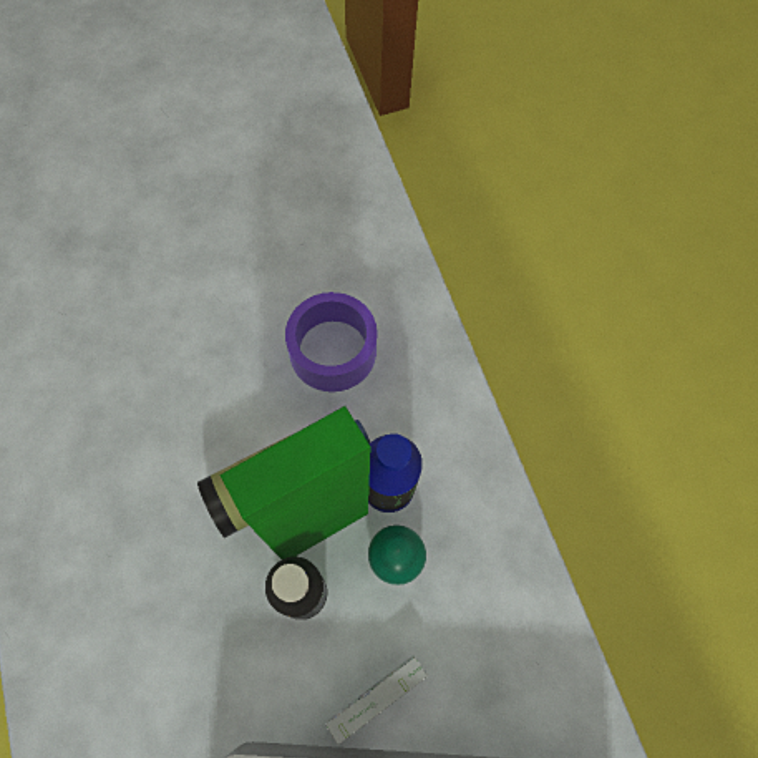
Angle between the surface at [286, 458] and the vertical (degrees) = 90
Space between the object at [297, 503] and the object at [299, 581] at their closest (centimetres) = 0.9
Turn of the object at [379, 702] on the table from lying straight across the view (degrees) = 36
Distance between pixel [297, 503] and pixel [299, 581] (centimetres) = 10.4
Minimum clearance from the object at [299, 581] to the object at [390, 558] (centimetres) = 4.6
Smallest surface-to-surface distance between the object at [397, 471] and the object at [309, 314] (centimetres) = 9.0
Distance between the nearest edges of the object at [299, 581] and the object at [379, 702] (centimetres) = 8.4
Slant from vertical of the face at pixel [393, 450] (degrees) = 90
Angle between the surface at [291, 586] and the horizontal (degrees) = 0
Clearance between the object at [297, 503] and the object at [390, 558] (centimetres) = 2.4
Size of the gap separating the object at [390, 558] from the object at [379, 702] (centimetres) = 6.5
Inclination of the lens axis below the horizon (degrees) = 68
